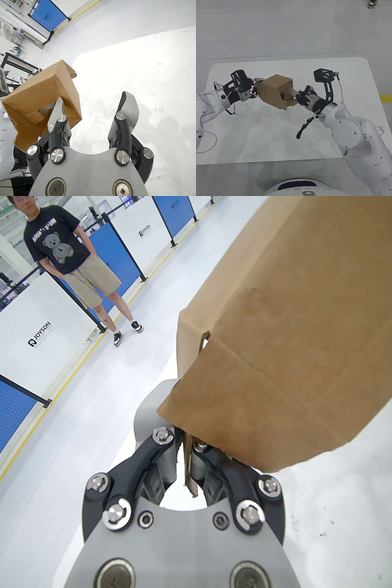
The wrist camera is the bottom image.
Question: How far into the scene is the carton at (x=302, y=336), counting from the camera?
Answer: I'd estimate 0.06 m.

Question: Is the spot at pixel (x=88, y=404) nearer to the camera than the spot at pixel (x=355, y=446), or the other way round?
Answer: The spot at pixel (x=355, y=446) is the nearer one.

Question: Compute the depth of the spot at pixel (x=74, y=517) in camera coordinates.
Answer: Somewhere near 1.14 m.

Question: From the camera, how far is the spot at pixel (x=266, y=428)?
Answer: I'd say 0.08 m.

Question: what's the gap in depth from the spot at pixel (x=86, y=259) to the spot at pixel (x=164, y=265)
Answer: The spot at pixel (x=164, y=265) sits 1.82 m further back.

